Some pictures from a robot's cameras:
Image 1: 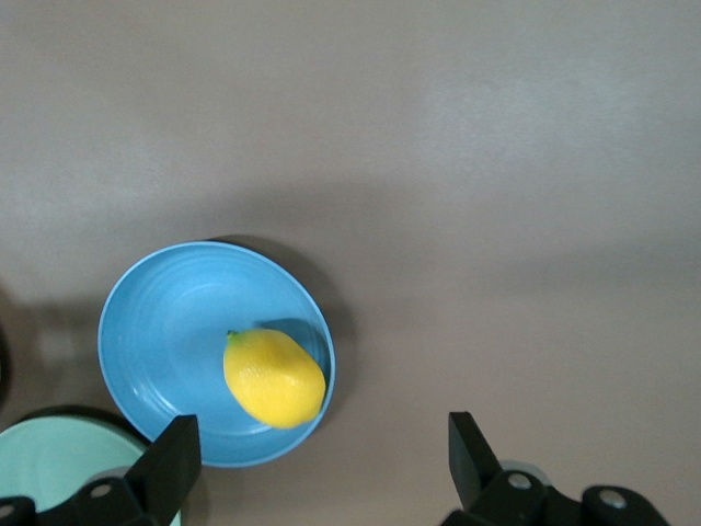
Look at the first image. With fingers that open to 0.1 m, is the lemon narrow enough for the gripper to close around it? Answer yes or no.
Yes.
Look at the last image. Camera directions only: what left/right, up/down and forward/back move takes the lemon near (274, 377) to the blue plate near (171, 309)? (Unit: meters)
left by 0.096; up by 0.042; forward by 0.053
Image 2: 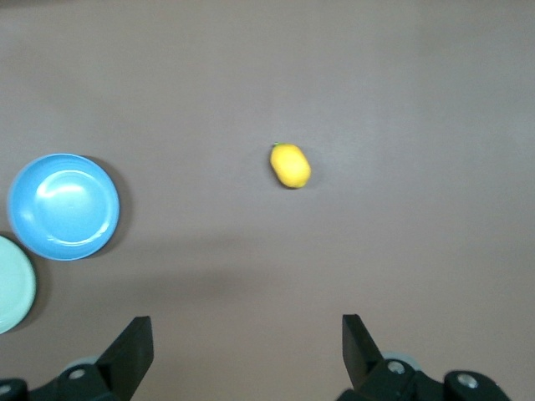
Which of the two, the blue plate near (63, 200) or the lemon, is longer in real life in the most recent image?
blue plate
